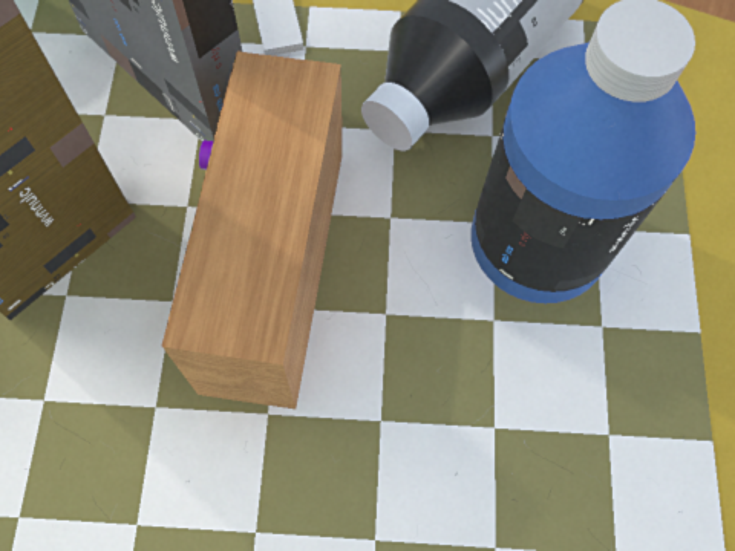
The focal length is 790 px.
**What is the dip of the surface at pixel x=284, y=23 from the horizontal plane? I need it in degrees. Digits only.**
0

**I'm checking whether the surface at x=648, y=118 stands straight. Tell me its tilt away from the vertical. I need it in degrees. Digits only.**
35

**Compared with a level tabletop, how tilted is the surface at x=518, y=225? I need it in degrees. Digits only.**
90

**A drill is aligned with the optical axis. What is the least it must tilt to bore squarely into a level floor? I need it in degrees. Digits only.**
22

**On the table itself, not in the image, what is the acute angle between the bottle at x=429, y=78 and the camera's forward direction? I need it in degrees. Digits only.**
36

